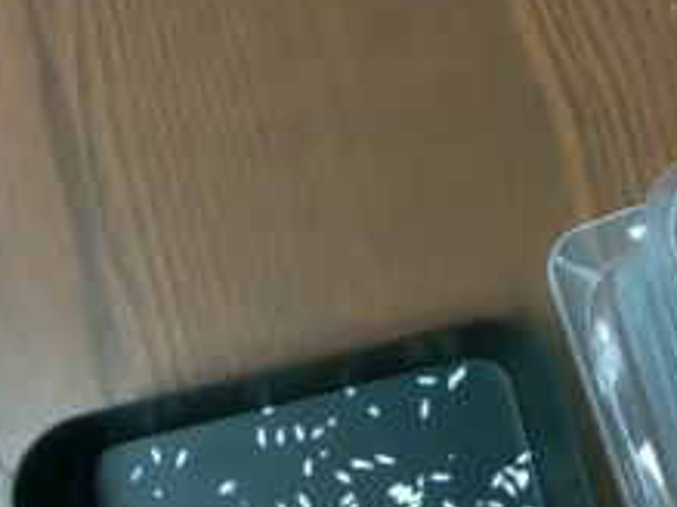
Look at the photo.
In this image, the depth of the spot at (375, 276) is roughly 40.5 cm.
The spot at (267, 255) has a depth from the camera of 40.6 cm.
From the viewpoint of this photo, the spot at (23, 211) is 41.0 cm away.
